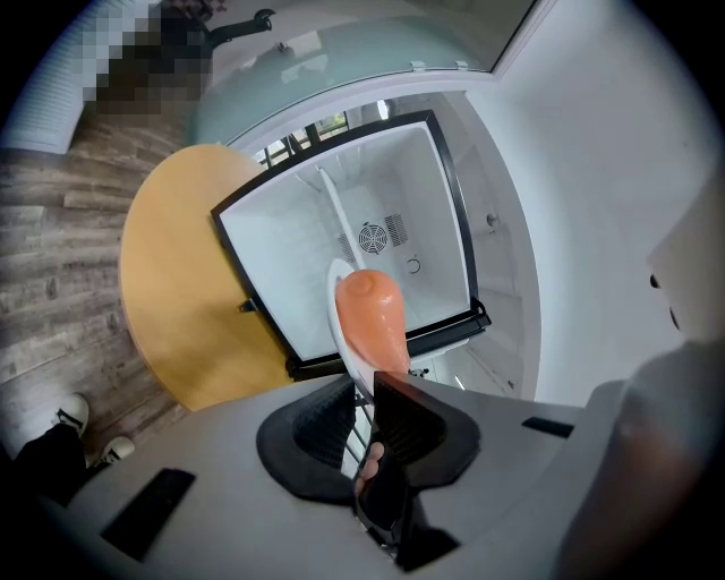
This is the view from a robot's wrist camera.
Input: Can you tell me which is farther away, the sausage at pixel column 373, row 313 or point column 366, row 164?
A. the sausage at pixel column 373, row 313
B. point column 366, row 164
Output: B
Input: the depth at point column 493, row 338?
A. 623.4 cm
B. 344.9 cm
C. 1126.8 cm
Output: B
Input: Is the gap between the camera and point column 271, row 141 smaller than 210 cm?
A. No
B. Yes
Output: B
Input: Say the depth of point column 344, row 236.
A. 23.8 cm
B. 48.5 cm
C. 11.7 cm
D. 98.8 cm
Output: B
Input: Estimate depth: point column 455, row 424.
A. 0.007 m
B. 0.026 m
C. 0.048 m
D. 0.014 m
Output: C
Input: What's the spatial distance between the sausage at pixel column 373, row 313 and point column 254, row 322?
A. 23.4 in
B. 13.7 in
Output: B
